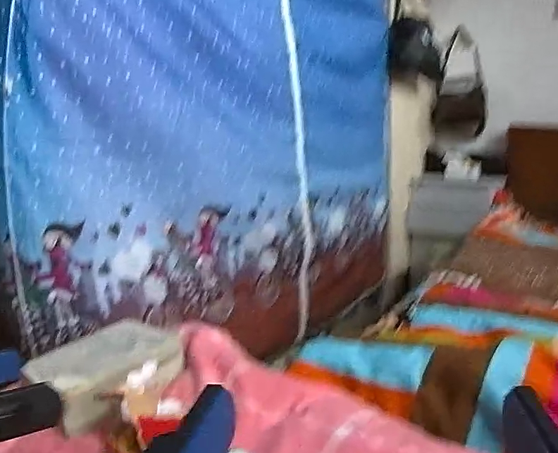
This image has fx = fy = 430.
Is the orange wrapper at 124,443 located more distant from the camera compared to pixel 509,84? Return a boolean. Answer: false
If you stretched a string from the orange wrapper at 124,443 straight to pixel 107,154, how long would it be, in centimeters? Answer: It's about 64.5 cm.
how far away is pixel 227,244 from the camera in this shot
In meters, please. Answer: Roughly 0.998 m.
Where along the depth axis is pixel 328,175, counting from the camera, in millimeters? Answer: 1321 mm from the camera.
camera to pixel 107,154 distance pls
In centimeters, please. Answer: It's roughly 76.4 cm from the lens.
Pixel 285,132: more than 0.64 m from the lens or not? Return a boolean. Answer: true
